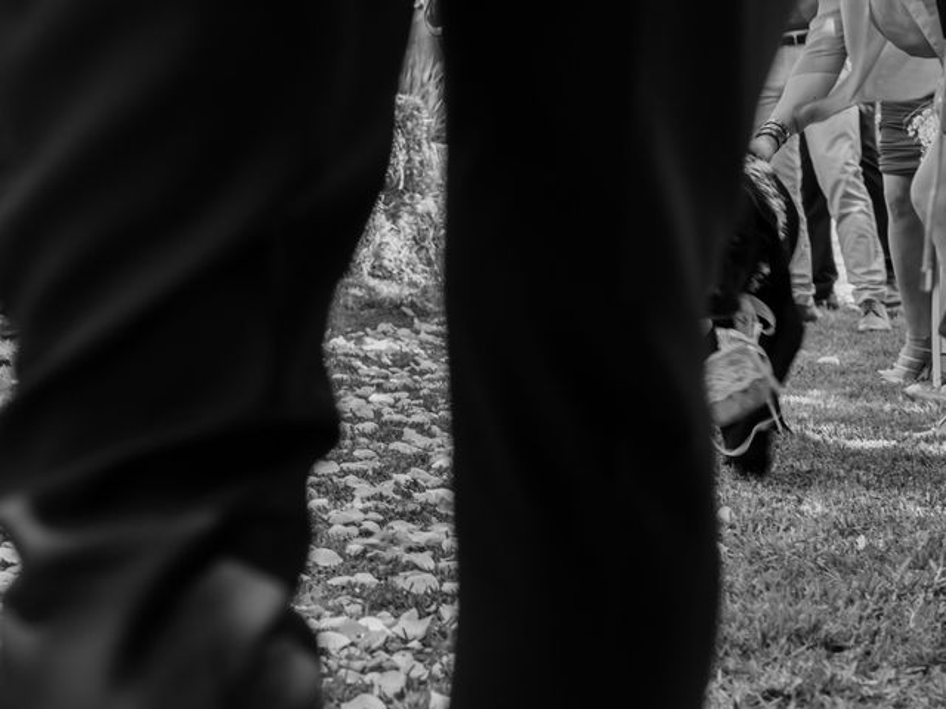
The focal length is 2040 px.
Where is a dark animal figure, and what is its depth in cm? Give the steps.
Location: (770, 287)
Edge pixels: (756, 473), (764, 163)
Size in pixels = √((764 - 756)² + (473 - 163)²) = 310 px
Real size ≈ 65.2 cm
Distance = focal length · real size / size in pixels = 2040 · 65.2 / 310 = 429.1 cm
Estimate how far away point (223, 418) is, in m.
3.015
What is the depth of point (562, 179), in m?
3.097
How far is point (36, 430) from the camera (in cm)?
300.9
